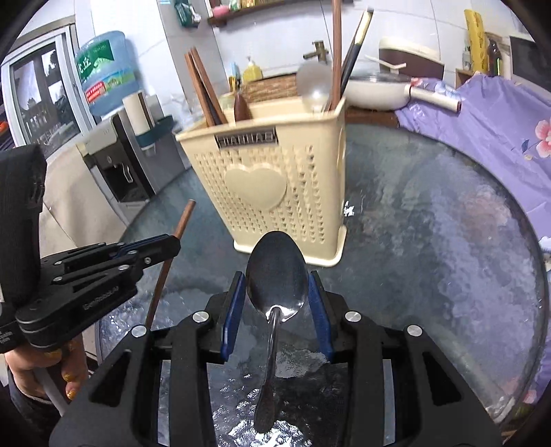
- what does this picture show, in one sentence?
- a black gripper with blue-lined fingers is at a dark spoon-like utensil on a round table, in front of a cream utensil holder.
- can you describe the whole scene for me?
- a cream utensil holder with a heart on its front stands on a dark, shiny round table, with spoons and wooden-handled utensils sticking out of it. a black gripper with blue-lined fingers reaches in from the bottom, right by a dark spoon-like utensil. behind the table there's a water jug, a white pot and some purple cloth.
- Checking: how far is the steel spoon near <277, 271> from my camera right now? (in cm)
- The camera is 11.7 cm from the steel spoon near <277, 271>.
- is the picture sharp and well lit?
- yes, bright and mostly sharp
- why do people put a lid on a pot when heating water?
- the lid traps heat and steam, so the water boils faster.
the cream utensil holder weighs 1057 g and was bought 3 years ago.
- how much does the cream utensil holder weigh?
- 1057 g
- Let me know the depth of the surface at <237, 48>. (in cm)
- I'd say 84.6 cm.
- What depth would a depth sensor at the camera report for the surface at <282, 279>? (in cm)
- I'd say 11.5 cm.
